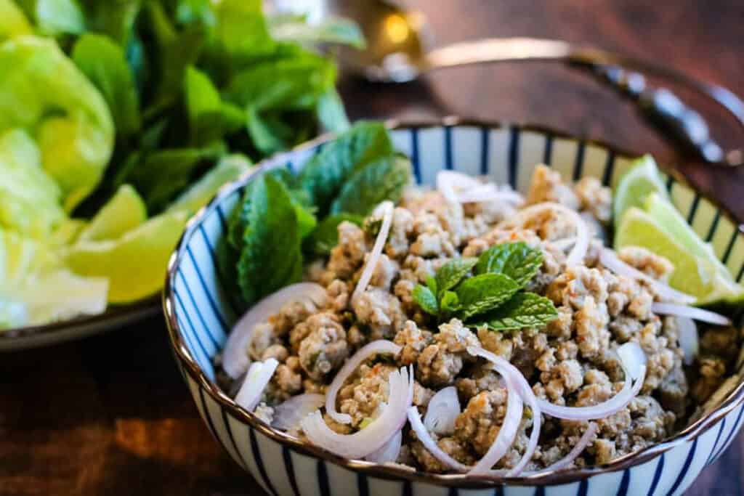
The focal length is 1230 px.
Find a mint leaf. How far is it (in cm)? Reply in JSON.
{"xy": [269, 242], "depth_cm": 40.5}
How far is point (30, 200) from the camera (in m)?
0.468
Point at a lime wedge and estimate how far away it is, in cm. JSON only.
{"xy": [130, 257], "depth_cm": 45.3}
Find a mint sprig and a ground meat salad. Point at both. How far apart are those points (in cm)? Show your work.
Mint sprig: pixel (489, 289), depth ≈ 35.6 cm
Ground meat salad: pixel (484, 336), depth ≈ 35.0 cm
Difference in the image plane ≈ 1.3 cm
Depth difference = 35.6 - 35.0 = 0.6 cm
Total distance = √(difference in the image plane² + depth difference²) = √(1.3² + 0.6²) = 1.4 cm
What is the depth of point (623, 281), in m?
0.368
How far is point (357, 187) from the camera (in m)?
0.423
